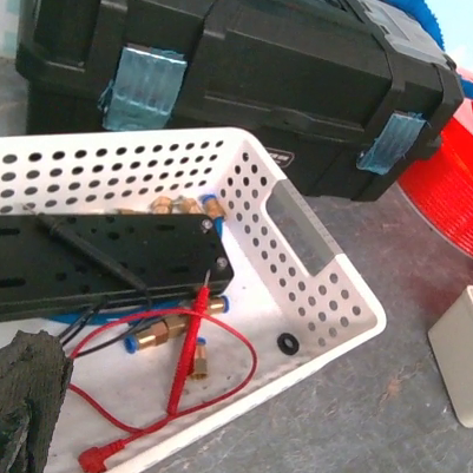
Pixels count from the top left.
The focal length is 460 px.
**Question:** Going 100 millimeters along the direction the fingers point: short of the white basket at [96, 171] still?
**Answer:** yes

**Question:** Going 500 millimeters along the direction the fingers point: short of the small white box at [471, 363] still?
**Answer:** no

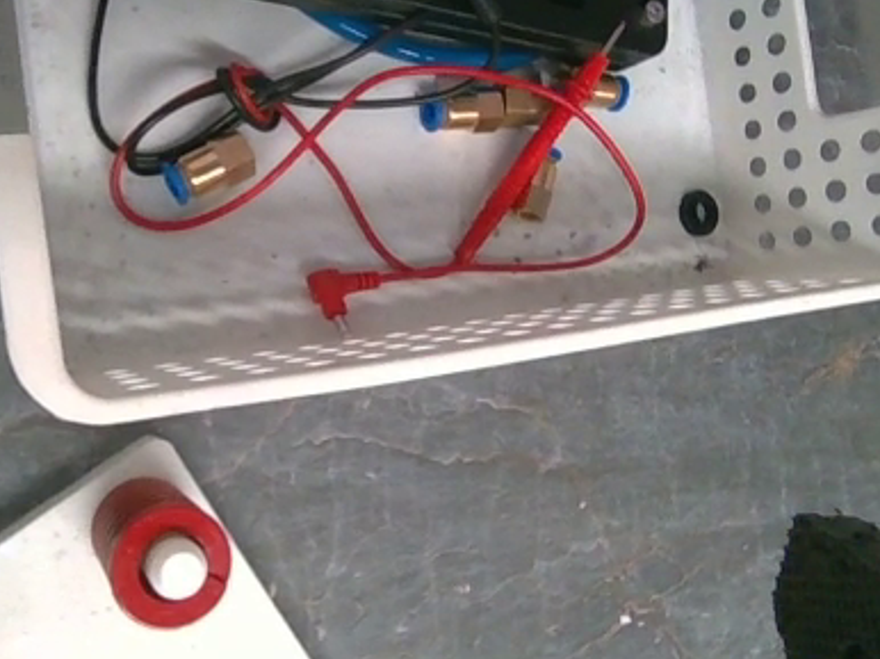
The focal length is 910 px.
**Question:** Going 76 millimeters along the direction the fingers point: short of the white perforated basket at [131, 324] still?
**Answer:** yes

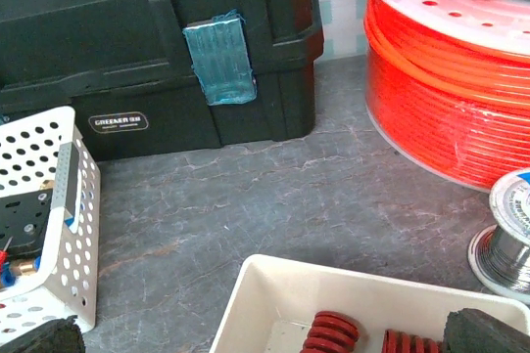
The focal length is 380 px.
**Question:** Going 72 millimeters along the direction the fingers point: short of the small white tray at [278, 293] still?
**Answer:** yes

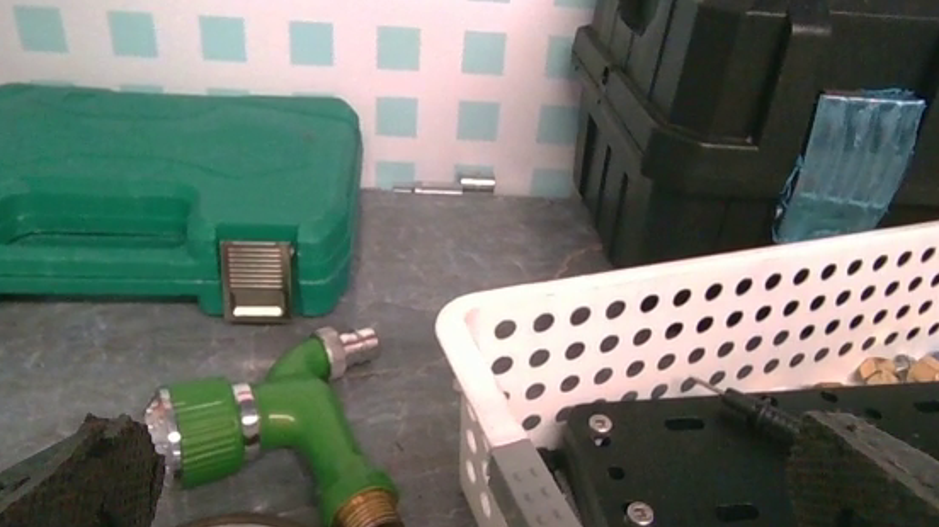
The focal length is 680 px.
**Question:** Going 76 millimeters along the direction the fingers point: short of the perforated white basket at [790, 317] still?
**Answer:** yes

